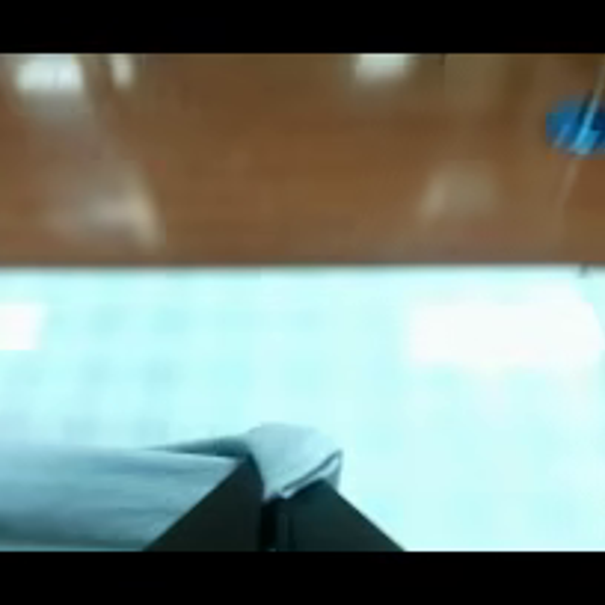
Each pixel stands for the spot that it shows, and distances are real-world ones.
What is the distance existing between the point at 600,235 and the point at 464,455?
0.329 meters

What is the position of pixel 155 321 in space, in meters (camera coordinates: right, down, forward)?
(-0.167, 0.022, 0.765)

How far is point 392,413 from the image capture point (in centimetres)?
69.1

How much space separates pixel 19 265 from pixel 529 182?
2.078ft

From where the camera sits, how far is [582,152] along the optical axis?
0.893m

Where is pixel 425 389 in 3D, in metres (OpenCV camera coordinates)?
(0.126, 0.090, 0.702)

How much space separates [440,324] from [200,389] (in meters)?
0.269

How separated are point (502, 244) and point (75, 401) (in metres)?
0.513

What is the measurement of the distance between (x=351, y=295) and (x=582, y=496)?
0.309 meters

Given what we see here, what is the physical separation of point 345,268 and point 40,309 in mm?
359

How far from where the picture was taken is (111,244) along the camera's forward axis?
0.829 metres

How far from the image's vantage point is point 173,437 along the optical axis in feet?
2.218

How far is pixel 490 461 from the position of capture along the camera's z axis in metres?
0.654

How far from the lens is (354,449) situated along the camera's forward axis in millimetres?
664

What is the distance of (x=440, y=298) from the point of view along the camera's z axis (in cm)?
76.8

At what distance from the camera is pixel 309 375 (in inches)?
28.38

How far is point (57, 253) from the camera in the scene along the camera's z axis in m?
0.822

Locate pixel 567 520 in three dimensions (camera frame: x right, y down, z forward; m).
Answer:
(0.238, 0.197, 0.618)
